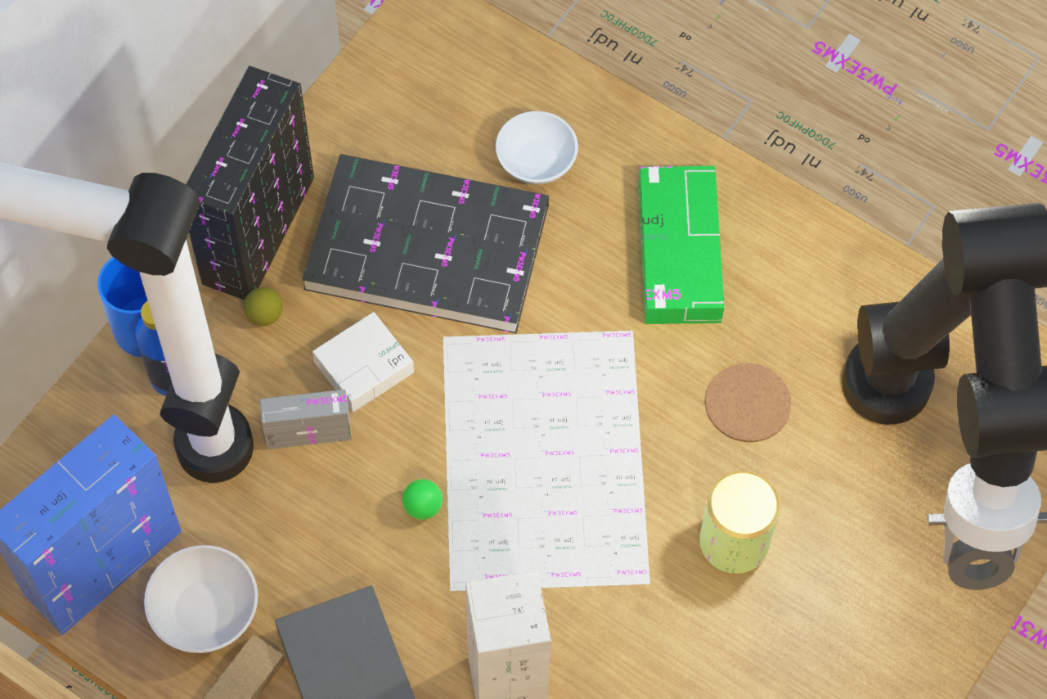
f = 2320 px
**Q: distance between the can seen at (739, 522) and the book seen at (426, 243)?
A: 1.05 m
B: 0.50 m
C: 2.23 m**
B

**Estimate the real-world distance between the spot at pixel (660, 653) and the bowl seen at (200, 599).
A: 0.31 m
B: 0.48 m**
B

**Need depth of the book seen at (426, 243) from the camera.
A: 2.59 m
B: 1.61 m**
A

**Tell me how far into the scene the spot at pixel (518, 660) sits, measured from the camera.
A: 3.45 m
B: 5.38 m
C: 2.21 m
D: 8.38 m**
C

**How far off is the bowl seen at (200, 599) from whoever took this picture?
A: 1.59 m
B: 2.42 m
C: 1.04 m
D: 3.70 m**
B

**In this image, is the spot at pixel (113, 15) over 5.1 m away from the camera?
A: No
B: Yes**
A

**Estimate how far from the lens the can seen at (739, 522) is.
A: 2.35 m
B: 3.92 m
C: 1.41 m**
A

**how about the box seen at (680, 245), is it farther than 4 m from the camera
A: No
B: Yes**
A

